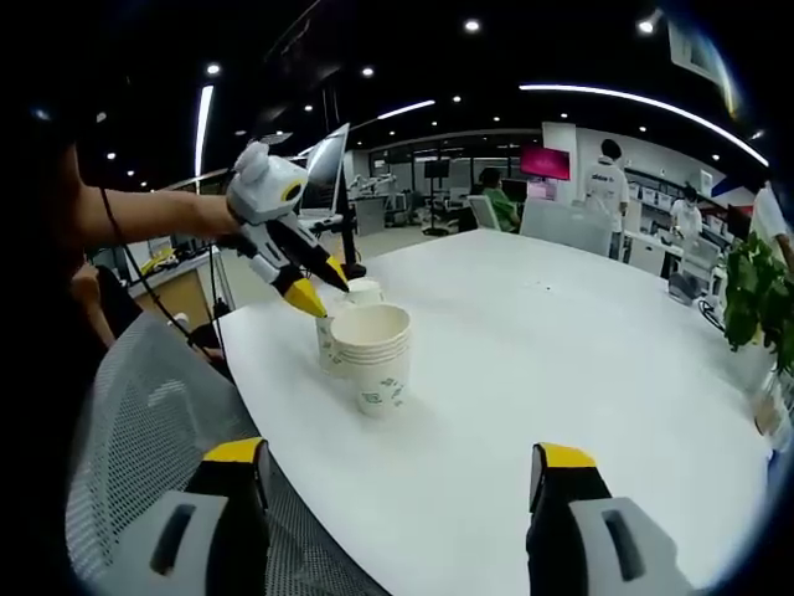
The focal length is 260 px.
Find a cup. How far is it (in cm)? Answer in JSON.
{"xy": [367, 325], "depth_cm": 26.6}
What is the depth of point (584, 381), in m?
0.275
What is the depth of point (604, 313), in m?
0.425
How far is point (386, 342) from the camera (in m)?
0.214
